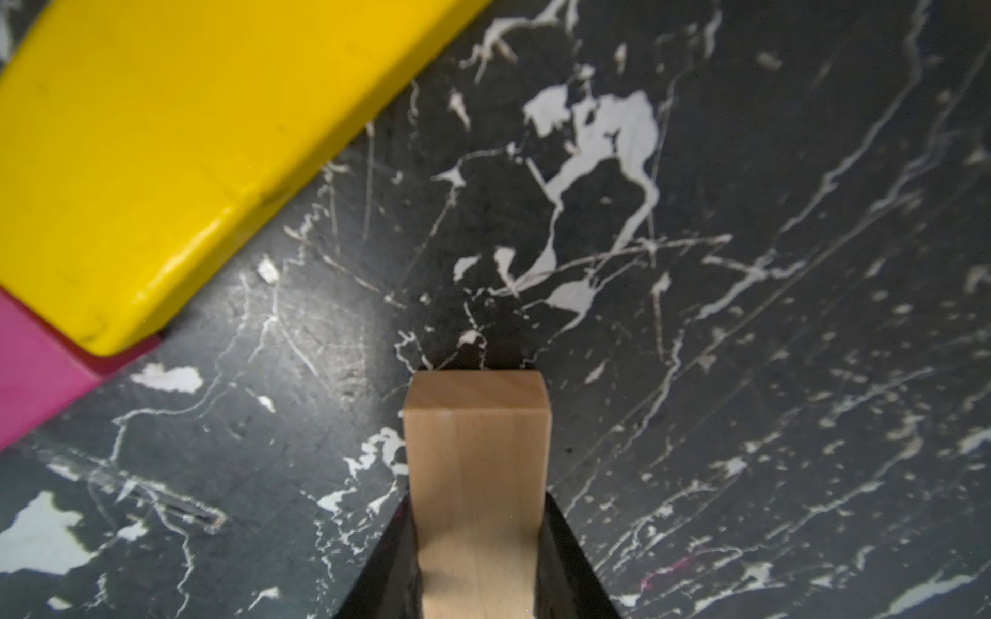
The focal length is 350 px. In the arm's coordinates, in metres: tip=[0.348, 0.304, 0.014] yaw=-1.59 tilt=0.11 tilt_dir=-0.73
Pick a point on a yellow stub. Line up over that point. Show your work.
Yellow stub: pixel (177, 110)
Where the gripper would land: (483, 511)
Gap right in the picture ≈ -0.043 m
Gap up in the picture ≈ 0.088 m
Picture right, in the arm's axes = (cos(yaw), sin(yaw)) = (cos(-1.59), sin(-1.59)) = (-0.019, -1.000)
Picture up, in the arm's axes = (-sin(yaw), cos(yaw)) = (1.000, -0.019)
Move = gap right × picture right + gap up × picture up = -0.043 × (-0.019, -1.000) + 0.088 × (1.000, -0.019) = (0.089, 0.041) m
Goal = tip + move = (0.348, 0.304) + (0.089, 0.041) = (0.437, 0.345) m
Length of the move = √(0.089² + 0.041²) = 0.098 m
Lined up already (within 0.02 m)? 0.098 ≥ 0.02, so no
